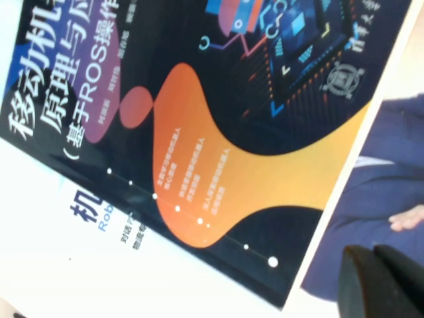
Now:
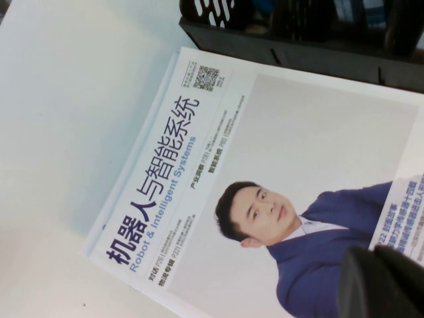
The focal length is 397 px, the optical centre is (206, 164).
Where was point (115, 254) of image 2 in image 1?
[80, 209]
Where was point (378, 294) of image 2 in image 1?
on the gripper
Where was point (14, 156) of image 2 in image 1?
out of view
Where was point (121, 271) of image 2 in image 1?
[89, 230]
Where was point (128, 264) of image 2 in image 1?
[96, 221]
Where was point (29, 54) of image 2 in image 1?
out of view
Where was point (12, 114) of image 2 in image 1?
out of view
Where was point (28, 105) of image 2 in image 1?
out of view
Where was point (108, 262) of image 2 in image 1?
[73, 219]
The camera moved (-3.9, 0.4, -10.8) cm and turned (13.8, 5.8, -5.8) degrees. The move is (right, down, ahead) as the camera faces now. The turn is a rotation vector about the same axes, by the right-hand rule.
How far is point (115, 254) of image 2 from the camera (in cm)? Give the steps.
Match in image 1: (80, 209)
Lens distortion: small
Without the rotation = (80, 209) rotated by (-13.8, -5.8, 5.8) degrees = (16, 298)
Parallax in x = 16 - 115 = -99 px
Pixels from centre = 16 - 206 = -190 px
Depth = (focal length * move right - pixels from centre * move ahead) / parallax = (397 * (-3.9) - (-190) * (-10.8)) / (-99) = (-1548.3 - 2052) / (-99) = -3600.3 / (-99) = 36.4 cm
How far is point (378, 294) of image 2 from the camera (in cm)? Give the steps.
Match in image 1: it moves with the camera, so can't triangulate
Depth: about 8.6 cm
